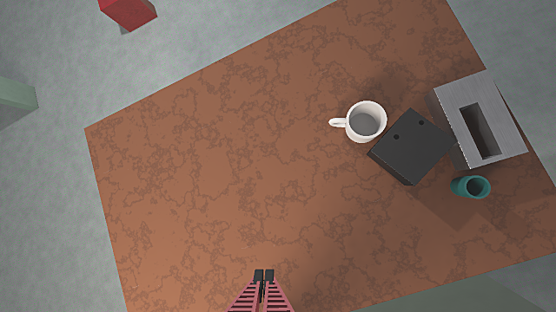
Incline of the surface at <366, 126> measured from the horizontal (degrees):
0°
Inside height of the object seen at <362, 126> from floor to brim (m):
0.061 m
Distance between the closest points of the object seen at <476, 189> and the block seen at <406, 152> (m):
0.055 m
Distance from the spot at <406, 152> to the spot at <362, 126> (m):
0.109 m
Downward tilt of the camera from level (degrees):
76°
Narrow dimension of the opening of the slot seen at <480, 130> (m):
0.032 m
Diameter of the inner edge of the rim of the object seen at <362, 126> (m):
0.063 m
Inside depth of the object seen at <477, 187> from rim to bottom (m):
0.053 m
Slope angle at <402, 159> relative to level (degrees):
0°
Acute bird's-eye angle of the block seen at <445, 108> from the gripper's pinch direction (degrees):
73°
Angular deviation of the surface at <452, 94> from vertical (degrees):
90°
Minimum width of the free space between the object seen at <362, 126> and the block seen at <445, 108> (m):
0.098 m
